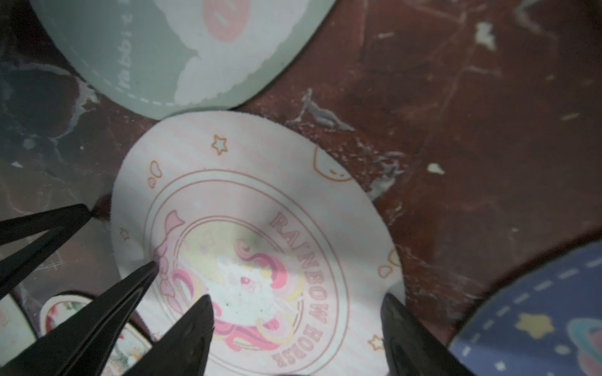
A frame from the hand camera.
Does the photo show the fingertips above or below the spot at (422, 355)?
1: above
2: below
1: above
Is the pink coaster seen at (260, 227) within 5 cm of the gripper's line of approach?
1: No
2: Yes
2: Yes
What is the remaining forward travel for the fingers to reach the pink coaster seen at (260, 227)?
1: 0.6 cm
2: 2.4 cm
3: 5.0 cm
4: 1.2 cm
2: 2.4 cm
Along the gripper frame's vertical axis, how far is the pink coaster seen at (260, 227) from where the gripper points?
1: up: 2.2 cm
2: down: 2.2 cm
1: up: 2.2 cm
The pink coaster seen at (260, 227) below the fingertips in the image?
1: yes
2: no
2: no
